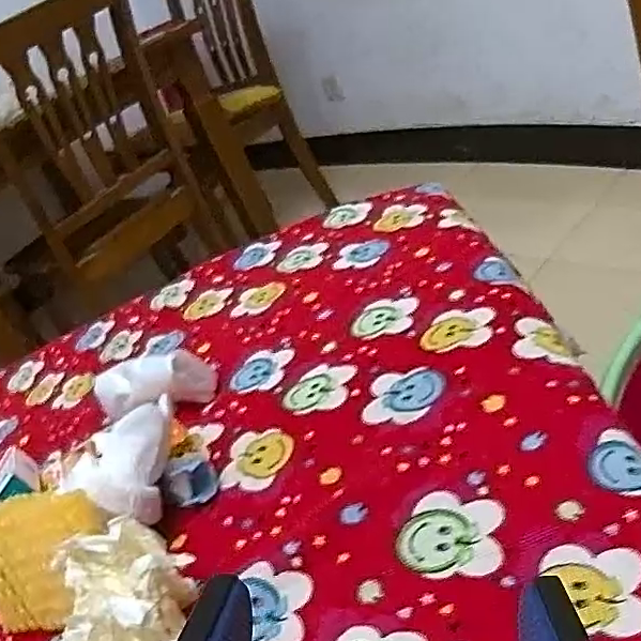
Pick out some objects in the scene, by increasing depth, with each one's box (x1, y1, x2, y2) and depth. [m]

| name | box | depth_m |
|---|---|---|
| crumpled white tissue | [60, 396, 172, 524] | 0.258 |
| crumpled white tissue | [93, 351, 217, 419] | 0.332 |

